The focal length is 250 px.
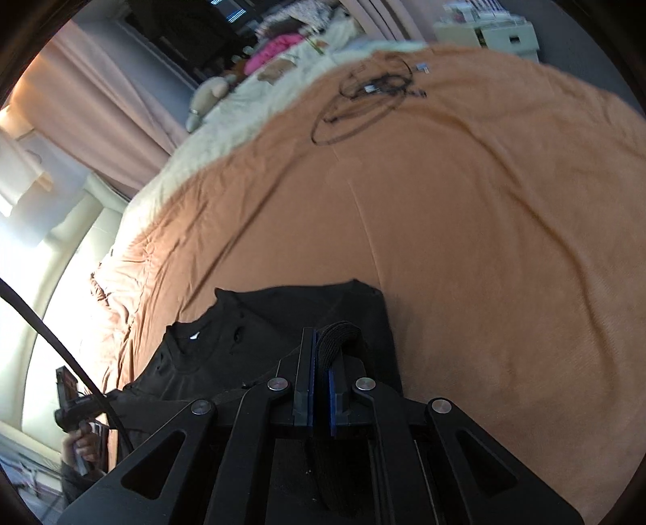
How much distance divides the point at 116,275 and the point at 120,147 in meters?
0.894

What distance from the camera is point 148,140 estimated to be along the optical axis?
3.514ft

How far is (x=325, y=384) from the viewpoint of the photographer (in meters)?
0.087

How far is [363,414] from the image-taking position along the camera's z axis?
6.9 cm

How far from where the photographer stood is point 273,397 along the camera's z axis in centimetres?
7.2

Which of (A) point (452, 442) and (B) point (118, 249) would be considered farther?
(B) point (118, 249)

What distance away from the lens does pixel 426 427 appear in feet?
0.206

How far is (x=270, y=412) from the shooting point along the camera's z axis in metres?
0.068

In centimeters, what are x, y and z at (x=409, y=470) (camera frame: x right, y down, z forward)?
(2.0, 4.6, 4.3)

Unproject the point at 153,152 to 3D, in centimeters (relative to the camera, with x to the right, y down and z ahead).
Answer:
(-99.4, -70.1, 113.1)

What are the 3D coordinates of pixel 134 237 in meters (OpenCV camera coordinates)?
(-0.768, -0.139, 0.824)

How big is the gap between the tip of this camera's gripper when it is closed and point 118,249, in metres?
1.152

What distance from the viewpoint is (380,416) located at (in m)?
0.064

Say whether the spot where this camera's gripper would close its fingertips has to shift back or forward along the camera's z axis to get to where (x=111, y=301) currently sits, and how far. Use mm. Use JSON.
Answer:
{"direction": "forward", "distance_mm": 577}

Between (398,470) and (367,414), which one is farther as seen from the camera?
(367,414)

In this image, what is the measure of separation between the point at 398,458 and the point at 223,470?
0.041 m

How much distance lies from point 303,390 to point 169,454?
48 mm

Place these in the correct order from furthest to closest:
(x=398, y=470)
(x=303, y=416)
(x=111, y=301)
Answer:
1. (x=111, y=301)
2. (x=303, y=416)
3. (x=398, y=470)

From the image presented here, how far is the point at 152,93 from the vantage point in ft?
2.893

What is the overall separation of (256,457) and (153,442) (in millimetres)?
30

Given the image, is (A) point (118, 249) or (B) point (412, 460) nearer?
(B) point (412, 460)

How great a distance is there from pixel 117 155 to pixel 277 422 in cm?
176.8

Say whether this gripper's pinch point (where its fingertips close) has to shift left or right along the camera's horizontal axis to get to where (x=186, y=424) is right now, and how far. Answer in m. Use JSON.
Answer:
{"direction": "left", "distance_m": 0.040}

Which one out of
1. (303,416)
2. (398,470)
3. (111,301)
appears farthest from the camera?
(111,301)

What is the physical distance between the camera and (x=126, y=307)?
0.681m

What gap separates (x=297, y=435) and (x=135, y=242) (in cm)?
107.5

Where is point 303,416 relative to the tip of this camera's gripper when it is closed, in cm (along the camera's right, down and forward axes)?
(-0.7, 0.7, -6.2)
